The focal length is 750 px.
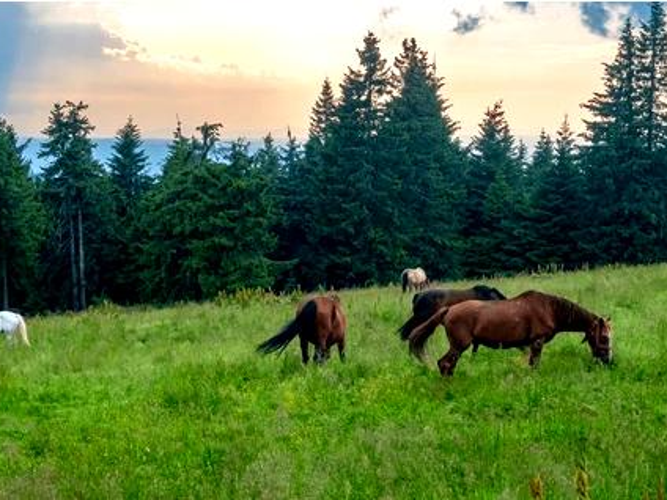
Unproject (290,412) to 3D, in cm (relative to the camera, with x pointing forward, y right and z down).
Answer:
(1144, -66, 249)

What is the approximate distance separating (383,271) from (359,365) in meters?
40.6

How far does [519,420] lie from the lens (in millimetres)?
10098

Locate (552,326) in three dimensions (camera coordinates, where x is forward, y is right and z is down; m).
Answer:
(12.31, 3.59, 1.25)

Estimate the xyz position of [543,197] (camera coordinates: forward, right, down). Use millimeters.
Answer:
(55394, 15448, -3879)

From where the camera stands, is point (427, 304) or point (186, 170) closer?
point (427, 304)

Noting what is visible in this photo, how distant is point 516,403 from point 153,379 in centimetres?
683

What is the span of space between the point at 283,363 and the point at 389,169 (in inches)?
1676

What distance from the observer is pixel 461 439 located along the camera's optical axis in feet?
30.6

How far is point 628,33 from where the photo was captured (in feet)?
168

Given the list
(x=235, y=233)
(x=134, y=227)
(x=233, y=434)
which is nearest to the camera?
(x=233, y=434)

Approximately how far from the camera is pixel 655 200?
50528mm

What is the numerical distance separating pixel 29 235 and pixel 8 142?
6.75 m

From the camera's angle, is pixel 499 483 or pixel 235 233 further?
pixel 235 233

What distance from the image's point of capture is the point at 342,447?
9.53 metres

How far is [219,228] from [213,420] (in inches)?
1543

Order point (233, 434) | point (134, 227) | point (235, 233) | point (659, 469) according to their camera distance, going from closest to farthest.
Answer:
point (659, 469), point (233, 434), point (235, 233), point (134, 227)

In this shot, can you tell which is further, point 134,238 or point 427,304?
point 134,238

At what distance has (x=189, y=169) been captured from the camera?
53.3 m

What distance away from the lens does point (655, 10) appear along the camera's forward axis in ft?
172

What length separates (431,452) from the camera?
8943mm

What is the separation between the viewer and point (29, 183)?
5736 cm

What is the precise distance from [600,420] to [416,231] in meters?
45.4
